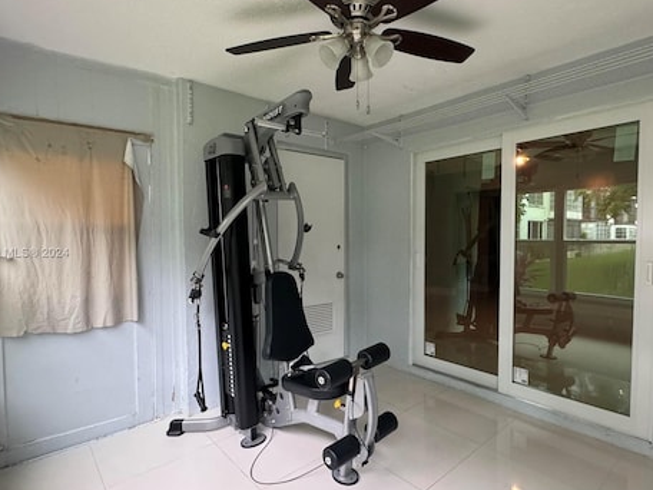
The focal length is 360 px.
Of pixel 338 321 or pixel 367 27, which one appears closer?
pixel 367 27

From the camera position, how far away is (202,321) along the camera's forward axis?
9.20 feet

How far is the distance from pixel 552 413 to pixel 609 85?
225 cm

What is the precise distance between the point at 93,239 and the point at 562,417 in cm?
342

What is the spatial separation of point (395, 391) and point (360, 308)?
1000 millimetres

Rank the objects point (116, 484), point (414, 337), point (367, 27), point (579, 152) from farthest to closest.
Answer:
point (414, 337) → point (579, 152) → point (116, 484) → point (367, 27)

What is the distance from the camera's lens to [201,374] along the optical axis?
8.48 feet

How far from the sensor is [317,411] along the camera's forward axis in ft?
8.00

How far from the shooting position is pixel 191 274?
279 centimetres

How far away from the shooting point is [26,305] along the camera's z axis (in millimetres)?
2250

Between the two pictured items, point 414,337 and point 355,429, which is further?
point 414,337

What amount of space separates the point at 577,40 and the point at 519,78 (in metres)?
0.50

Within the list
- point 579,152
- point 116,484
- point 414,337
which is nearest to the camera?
point 116,484

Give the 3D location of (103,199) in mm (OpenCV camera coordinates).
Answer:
(-1451, -293, 2475)

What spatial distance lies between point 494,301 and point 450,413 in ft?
3.18

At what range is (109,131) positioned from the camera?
2506mm

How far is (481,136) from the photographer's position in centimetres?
295

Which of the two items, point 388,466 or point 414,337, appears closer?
point 388,466

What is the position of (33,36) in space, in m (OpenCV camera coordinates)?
(-1.63, -1.16, 2.16)

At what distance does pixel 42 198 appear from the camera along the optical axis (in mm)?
2286

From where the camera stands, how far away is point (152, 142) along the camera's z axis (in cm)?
267

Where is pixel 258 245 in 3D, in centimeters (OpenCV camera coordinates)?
(-45, 1, 247)

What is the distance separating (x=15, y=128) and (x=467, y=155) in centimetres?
317
